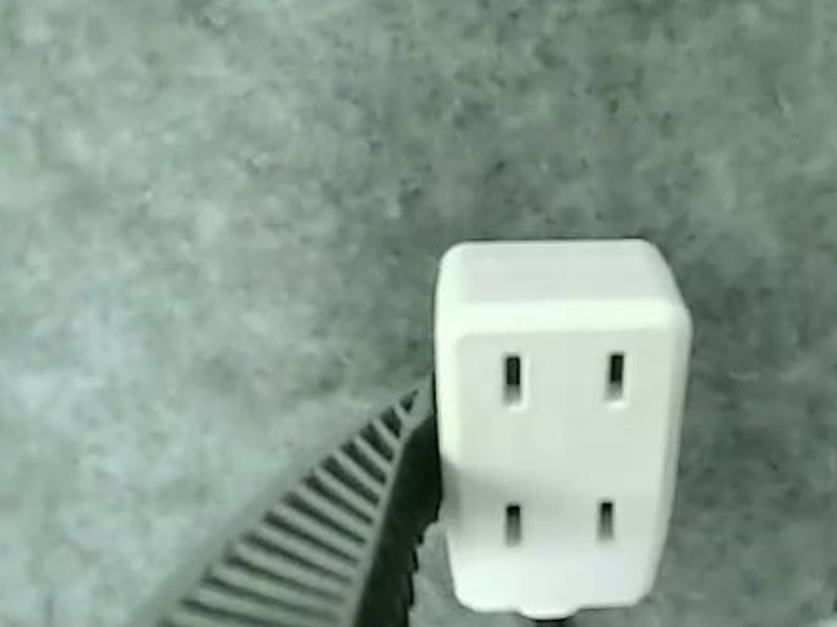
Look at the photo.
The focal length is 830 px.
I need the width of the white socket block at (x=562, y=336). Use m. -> I'd say 0.03 metres.
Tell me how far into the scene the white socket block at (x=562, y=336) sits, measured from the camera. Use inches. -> Estimated at 3 inches.
